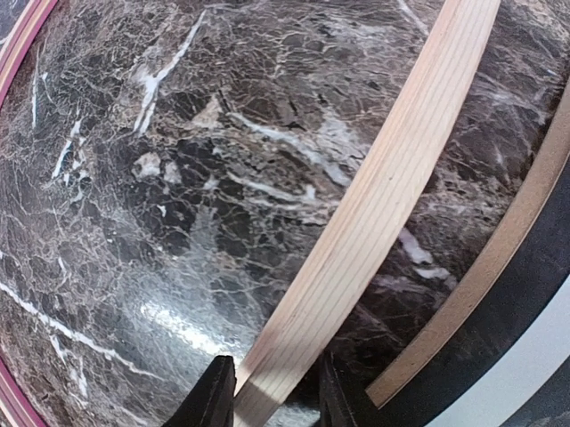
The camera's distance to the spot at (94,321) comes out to 13 cm.
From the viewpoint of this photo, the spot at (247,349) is 11 cm away.
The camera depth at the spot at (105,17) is 15 cm.
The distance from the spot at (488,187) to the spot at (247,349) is 11 cm.
